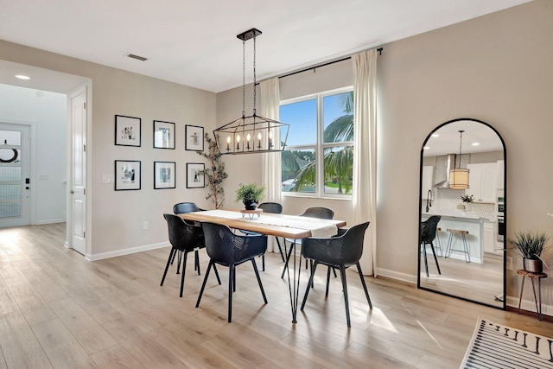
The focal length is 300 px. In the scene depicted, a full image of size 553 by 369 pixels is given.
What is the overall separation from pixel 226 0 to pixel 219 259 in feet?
7.96

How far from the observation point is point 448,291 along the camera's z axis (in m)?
3.17

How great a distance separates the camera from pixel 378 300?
3025 millimetres

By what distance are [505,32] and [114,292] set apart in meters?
4.80

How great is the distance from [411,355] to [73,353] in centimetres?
241

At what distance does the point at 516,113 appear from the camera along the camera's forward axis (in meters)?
2.85

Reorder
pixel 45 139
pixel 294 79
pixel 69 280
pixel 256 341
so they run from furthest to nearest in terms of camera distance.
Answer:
pixel 45 139 > pixel 294 79 > pixel 69 280 > pixel 256 341

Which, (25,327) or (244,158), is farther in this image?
(244,158)

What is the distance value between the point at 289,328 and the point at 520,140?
2.78 meters

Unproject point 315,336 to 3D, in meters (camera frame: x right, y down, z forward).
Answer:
(0.31, 1.20, 2.34)

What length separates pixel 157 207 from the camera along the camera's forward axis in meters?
5.18

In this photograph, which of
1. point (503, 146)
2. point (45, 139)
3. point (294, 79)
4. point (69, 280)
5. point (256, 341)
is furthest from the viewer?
point (45, 139)

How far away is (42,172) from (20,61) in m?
4.69

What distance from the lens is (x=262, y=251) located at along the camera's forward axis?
9.88 feet

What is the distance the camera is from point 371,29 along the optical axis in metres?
3.34

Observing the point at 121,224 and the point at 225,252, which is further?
the point at 121,224

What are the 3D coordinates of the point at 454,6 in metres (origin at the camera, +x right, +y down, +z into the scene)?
(1.73, -1.72, 2.88)

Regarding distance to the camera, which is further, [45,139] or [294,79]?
[45,139]

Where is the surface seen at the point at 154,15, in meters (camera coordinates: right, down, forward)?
(-1.26, -1.74, 3.05)

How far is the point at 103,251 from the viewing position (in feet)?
14.8

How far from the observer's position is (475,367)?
197 centimetres

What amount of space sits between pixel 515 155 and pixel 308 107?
106 inches

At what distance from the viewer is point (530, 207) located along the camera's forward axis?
9.16 ft
